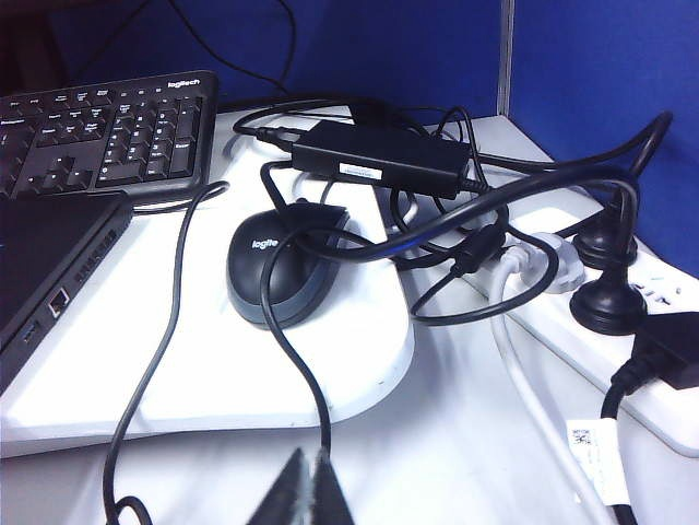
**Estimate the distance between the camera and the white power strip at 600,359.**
25.3 cm

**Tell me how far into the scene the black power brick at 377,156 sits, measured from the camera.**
36.7 cm

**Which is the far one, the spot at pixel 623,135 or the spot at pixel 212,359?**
The spot at pixel 623,135

